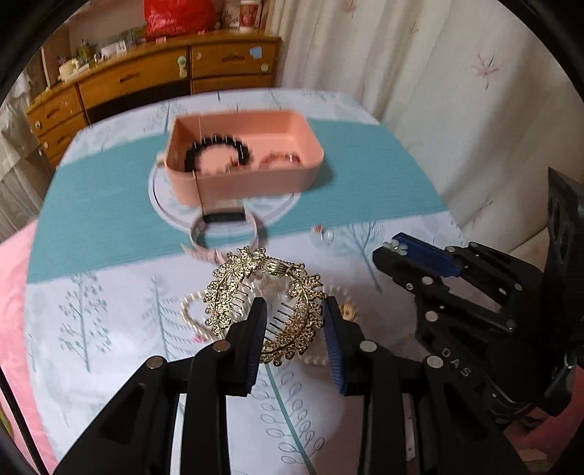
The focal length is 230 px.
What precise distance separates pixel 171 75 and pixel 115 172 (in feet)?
2.192

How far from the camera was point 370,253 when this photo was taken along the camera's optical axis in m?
0.237

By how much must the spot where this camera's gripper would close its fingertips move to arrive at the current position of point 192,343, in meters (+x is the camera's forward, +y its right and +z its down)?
(0.034, -0.083, 0.046)

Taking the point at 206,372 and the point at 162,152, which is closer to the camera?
the point at 206,372

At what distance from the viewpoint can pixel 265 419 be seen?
5.70 inches

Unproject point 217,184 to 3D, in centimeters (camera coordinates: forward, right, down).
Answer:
(20.8, -7.2, -6.3)

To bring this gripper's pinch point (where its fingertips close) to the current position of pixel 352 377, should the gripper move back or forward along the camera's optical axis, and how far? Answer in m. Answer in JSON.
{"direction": "back", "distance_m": 0.064}

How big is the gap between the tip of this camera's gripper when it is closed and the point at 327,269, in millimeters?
97

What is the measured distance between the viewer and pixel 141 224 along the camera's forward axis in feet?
0.677

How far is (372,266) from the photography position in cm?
23.0

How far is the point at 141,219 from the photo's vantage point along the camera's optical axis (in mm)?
209

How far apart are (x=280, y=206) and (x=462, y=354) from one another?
0.218 metres

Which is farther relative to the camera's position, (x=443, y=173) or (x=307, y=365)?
(x=443, y=173)

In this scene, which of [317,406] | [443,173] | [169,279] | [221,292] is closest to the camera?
[221,292]

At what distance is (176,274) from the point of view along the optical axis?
190 mm

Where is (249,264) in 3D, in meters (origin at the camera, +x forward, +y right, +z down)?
(0.126, -0.024, 0.010)

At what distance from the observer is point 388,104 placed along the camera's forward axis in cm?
40.5

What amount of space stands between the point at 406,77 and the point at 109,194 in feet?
1.876

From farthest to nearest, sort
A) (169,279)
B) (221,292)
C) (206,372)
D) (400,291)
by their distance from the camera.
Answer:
(400,291) > (169,279) > (221,292) > (206,372)

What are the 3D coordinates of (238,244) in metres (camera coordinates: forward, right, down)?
(0.215, -0.051, -0.003)

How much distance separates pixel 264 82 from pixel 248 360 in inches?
38.81

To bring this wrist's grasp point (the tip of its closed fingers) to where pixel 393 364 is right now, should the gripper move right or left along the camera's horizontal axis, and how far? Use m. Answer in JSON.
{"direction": "right", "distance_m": 0.037}

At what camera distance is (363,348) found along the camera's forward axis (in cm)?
7.6

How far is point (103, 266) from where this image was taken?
17.6cm

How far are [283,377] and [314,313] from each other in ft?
0.292

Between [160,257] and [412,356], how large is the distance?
274mm

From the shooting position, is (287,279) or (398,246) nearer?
(287,279)
